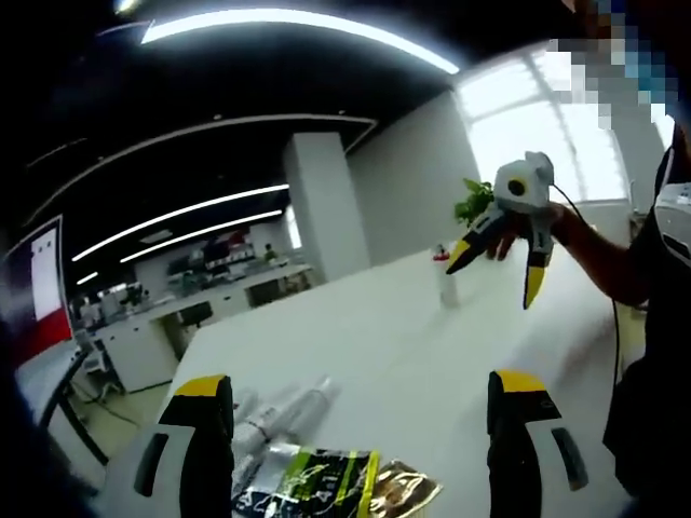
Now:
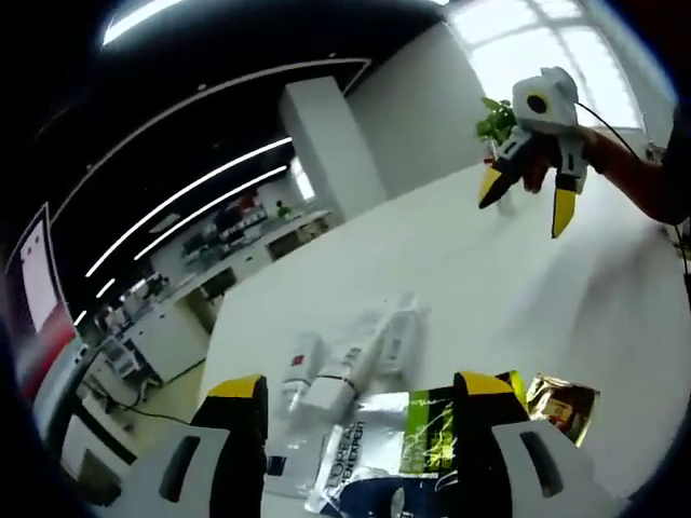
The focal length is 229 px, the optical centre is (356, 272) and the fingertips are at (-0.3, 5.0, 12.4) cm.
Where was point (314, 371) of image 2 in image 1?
[244, 416]
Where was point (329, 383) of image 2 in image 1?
[249, 427]
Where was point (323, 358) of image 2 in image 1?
[253, 409]
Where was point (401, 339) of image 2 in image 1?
[303, 409]
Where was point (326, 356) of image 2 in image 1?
[255, 408]
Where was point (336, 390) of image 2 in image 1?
[251, 433]
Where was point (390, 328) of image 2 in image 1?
[301, 399]
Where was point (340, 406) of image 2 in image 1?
[252, 444]
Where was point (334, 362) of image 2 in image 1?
[257, 413]
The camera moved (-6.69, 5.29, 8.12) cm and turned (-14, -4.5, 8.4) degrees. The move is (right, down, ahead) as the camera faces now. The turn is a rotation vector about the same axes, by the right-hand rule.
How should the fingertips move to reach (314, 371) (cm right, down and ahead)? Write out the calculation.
Same point in image 1: (244, 416)
Lens distortion: too large to triangulate
Estimated depth ≈ 22.5 cm
Right of the camera ≈ -4.5 cm
Down from the camera ≈ 10.6 cm
Offset = (right, down, depth) − fingertips = (-4.5, 10.6, 22.5) − (-0.3, 5.0, 12.4) = (-4.2, 5.6, 10.1) cm
Between the fingers? no
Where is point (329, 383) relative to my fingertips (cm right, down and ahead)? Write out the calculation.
Same point in image 1: (249, 427)
Lens distortion: too large to triangulate
Estimated depth ≈ 18.7 cm
Right of the camera ≈ -2.4 cm
Down from the camera ≈ 10.0 cm
Offset = (right, down, depth) − fingertips = (-2.4, 10.0, 18.7) − (-0.3, 5.0, 12.4) = (-2.1, 5.0, 6.3) cm
Between the fingers? no
